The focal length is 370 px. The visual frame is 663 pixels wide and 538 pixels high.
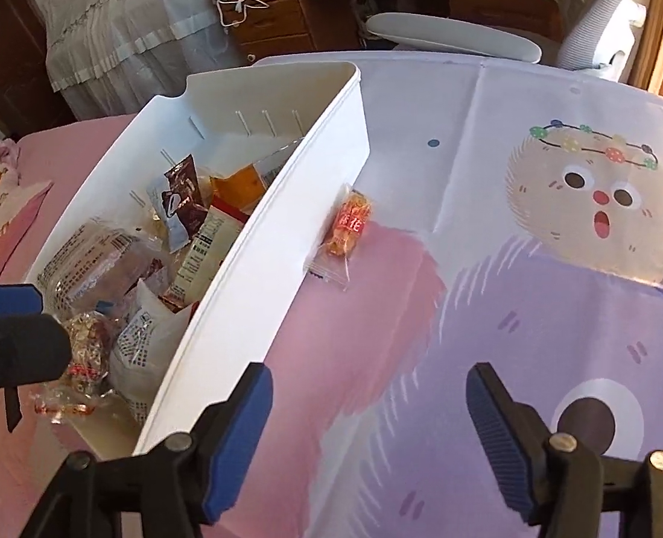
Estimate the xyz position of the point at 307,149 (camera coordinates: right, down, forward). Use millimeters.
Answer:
(-16, -74, 221)

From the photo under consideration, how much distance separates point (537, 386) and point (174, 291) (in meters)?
0.25

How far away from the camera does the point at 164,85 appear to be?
145.6cm

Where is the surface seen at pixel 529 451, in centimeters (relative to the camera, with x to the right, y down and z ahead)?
(4.3, 4.1, 6.7)

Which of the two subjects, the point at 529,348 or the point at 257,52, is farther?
the point at 257,52

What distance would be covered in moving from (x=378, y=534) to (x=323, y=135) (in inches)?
9.92

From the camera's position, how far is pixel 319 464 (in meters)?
0.21

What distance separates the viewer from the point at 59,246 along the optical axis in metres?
0.29

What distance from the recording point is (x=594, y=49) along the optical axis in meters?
0.35

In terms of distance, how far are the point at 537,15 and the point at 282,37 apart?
0.87 meters

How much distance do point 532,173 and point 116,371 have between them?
0.34 metres

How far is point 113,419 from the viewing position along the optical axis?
0.19 meters

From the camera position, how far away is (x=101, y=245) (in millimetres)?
262

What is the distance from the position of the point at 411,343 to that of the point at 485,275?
2.75 inches

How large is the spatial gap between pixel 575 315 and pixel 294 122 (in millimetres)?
298

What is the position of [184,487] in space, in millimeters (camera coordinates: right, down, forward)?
(-33, 47, 66)

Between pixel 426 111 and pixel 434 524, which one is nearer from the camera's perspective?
pixel 434 524

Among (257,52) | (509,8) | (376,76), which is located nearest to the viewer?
(376,76)

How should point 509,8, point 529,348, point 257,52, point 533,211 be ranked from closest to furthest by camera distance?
point 529,348 → point 533,211 → point 509,8 → point 257,52

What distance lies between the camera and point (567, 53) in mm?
373

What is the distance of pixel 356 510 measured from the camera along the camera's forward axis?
0.18 m

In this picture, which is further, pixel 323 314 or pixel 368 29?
pixel 368 29

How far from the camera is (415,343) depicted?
226 millimetres
